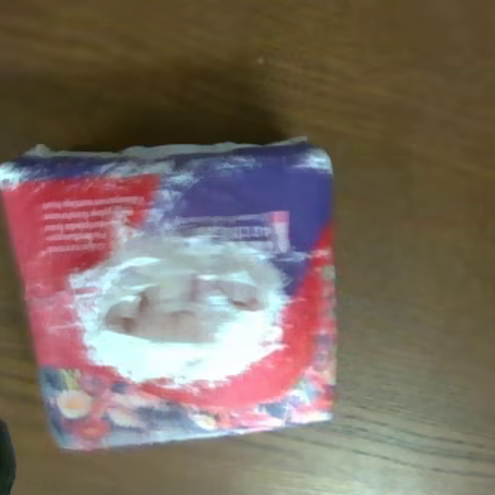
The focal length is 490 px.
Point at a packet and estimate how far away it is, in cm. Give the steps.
Location: (171, 237)
Edges: (26, 299), (334, 290)
Span in pixels = √((334 - 26)² + (299 - 290)²) = 308 px
Real span ≈ 10.6 cm
Distance from the camera = focal length × real span / span in pixels = 490 × 10.6 / 308 = 16.9 cm
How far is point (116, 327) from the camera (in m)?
0.17
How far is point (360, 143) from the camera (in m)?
0.26
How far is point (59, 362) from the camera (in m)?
0.17
